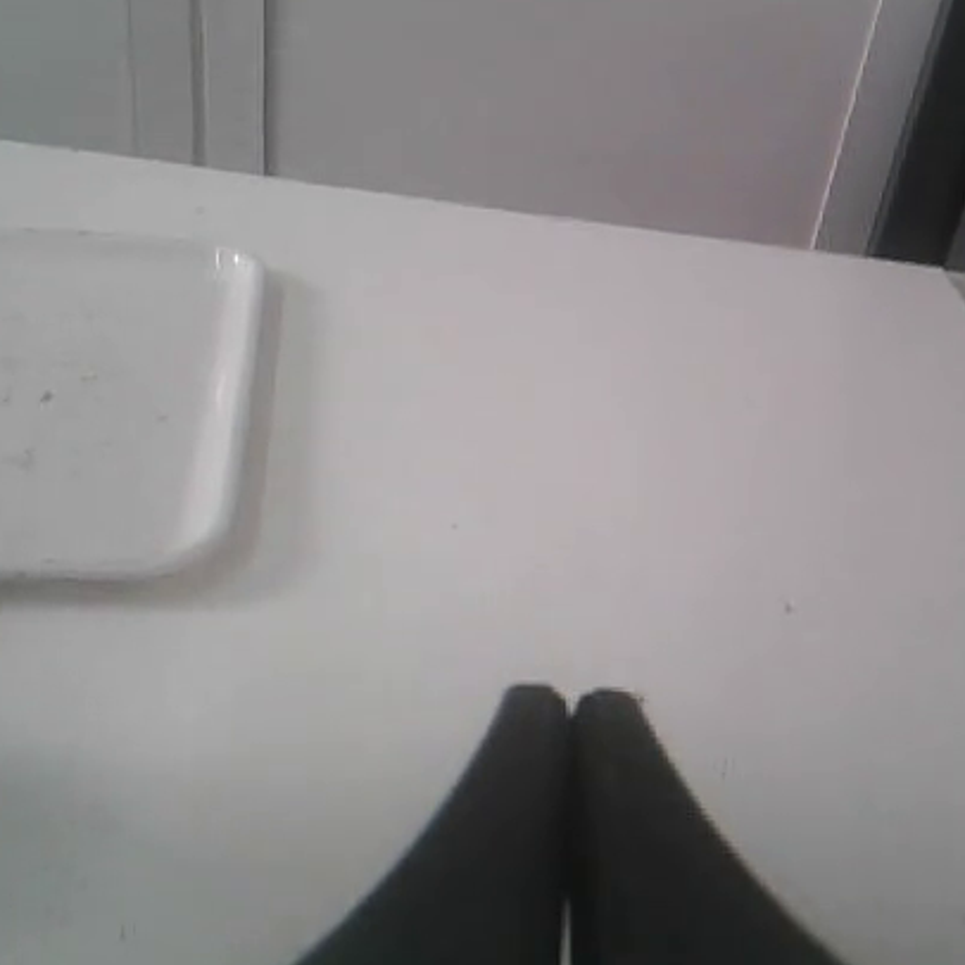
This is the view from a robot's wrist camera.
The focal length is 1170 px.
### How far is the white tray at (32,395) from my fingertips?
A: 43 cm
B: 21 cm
A

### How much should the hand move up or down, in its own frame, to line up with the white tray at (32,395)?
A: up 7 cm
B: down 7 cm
B

